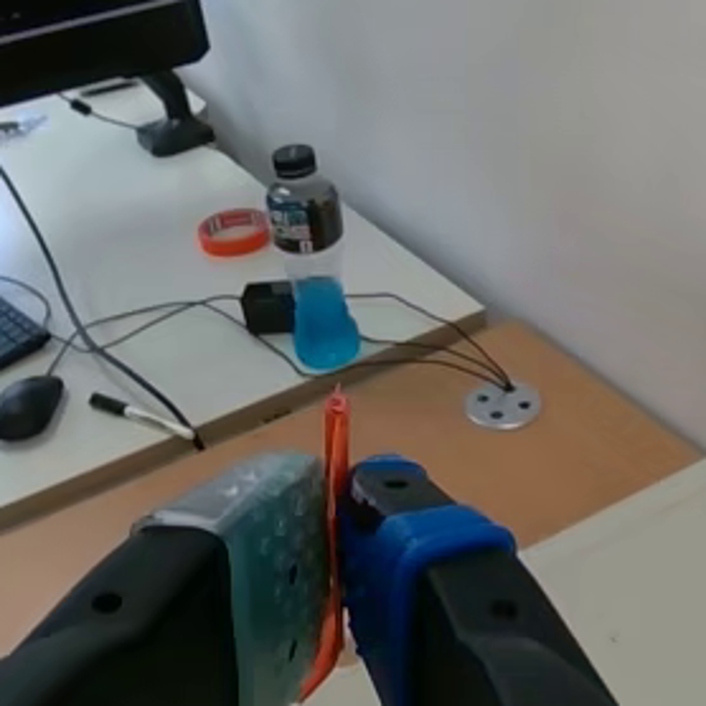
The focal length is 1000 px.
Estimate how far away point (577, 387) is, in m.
0.993
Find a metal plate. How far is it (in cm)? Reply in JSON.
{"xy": [499, 410], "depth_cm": 97.5}
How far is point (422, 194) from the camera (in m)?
1.154
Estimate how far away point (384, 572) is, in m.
0.108
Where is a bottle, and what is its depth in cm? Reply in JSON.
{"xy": [306, 209], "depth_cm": 92.0}
